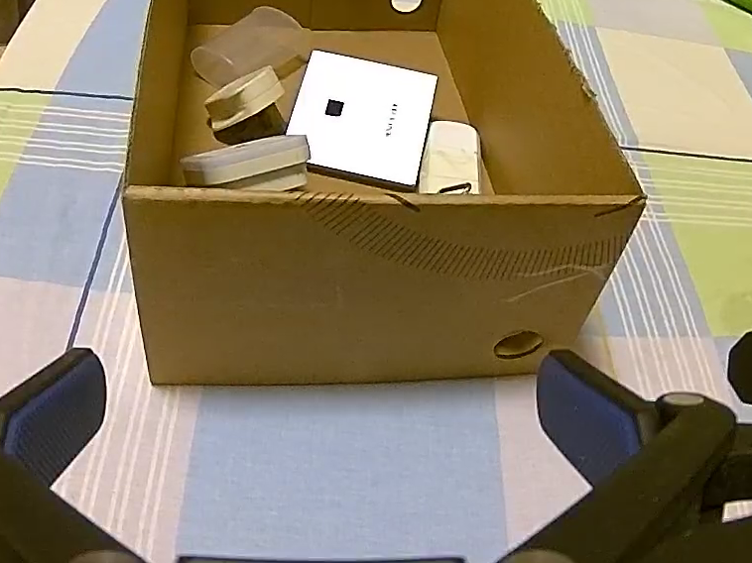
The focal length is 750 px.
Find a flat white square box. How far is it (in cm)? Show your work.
Position in the image: (366, 115)
Opposite edges: (294, 105), (428, 134)
Apparent span = sqrt((428 - 294)^2 + (134 - 105)^2) = 137 px
Physical span ≈ 8.9 cm
Depth = focal length * physical span / apparent span = 750 * 8.9 / 137 = 48.7 cm
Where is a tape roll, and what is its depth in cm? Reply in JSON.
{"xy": [242, 103], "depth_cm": 46.4}
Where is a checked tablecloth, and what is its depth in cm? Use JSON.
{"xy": [341, 463], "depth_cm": 33.1}
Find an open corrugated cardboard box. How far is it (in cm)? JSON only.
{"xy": [381, 283], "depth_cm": 30.5}
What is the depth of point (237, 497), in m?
0.314
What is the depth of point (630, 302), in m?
0.417
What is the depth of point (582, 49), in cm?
62.3
